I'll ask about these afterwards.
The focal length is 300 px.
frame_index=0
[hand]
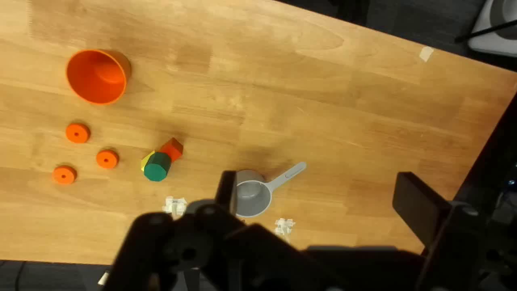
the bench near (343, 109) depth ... 59.6 cm
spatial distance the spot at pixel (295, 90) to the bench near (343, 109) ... 11.1 cm
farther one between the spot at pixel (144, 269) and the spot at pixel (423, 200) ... the spot at pixel (423, 200)
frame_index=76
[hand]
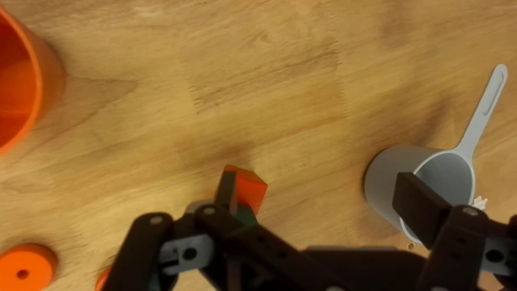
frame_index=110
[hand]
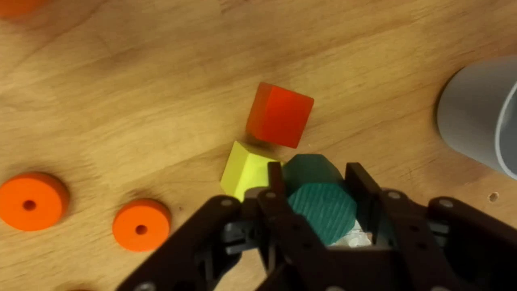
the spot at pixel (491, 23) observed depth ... 22.7 cm
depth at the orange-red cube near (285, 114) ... 17.5 cm
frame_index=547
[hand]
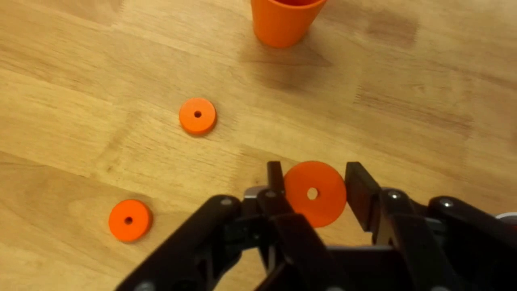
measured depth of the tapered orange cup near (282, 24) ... 26.5 cm
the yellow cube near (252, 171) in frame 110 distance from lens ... 18.6 cm
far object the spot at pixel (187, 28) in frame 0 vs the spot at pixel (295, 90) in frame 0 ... the spot at pixel (295, 90) in frame 0
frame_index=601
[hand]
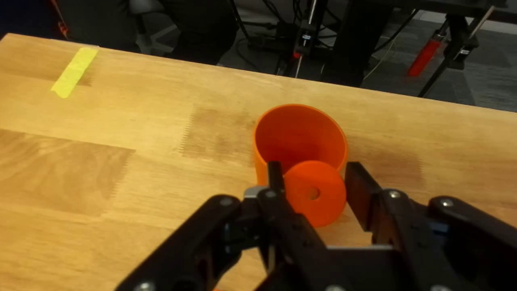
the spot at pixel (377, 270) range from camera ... 8.7 cm
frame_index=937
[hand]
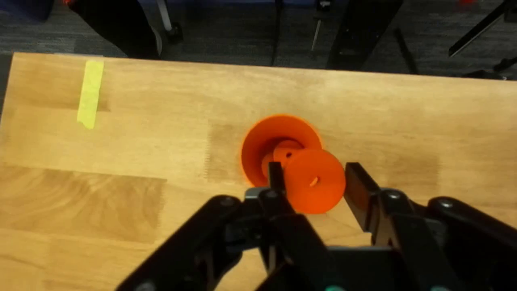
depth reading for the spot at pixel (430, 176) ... 33.8 cm
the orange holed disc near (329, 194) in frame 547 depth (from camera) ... 15.9 cm
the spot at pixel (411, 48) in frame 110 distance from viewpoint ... 21.8 cm
